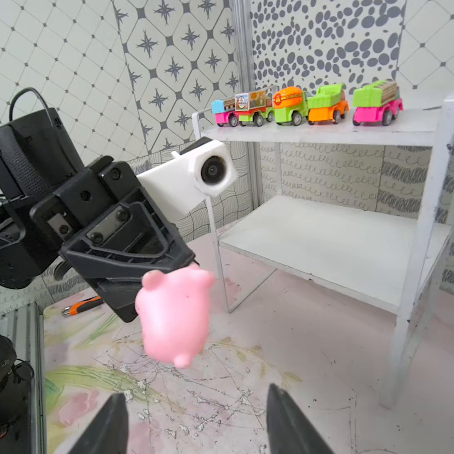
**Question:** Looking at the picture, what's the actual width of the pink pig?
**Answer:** about 3.2 cm

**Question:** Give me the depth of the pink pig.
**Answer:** about 12.0 cm

